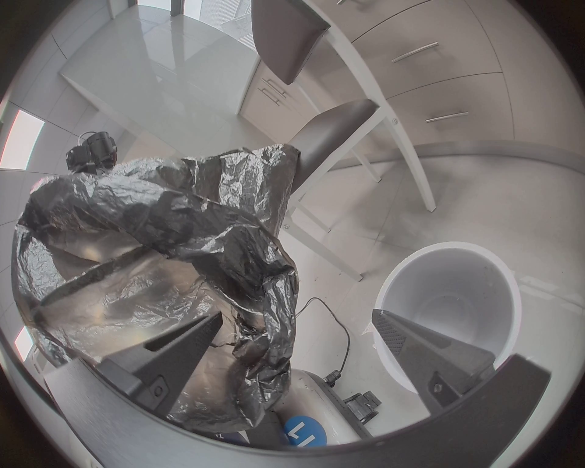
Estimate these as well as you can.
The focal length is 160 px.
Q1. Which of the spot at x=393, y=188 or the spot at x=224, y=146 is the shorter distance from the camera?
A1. the spot at x=393, y=188

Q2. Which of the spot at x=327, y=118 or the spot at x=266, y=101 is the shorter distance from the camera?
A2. the spot at x=327, y=118

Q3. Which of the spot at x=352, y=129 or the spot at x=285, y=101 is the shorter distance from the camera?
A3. the spot at x=352, y=129

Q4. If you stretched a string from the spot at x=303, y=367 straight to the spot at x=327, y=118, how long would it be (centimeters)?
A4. about 81.3 centimeters

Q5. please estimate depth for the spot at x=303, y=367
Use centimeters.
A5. about 48.9 centimeters

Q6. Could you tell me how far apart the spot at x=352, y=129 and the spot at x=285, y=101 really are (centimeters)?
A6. about 60.0 centimeters

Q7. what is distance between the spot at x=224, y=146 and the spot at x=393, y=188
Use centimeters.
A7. about 102.2 centimeters

